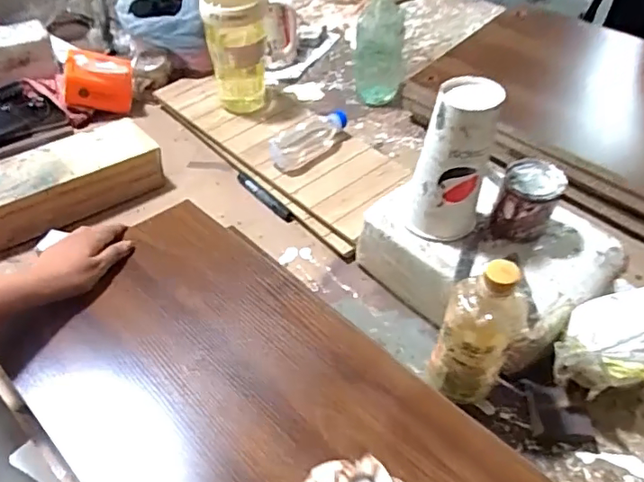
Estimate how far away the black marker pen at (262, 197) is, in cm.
86.2
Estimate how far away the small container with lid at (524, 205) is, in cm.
62.8
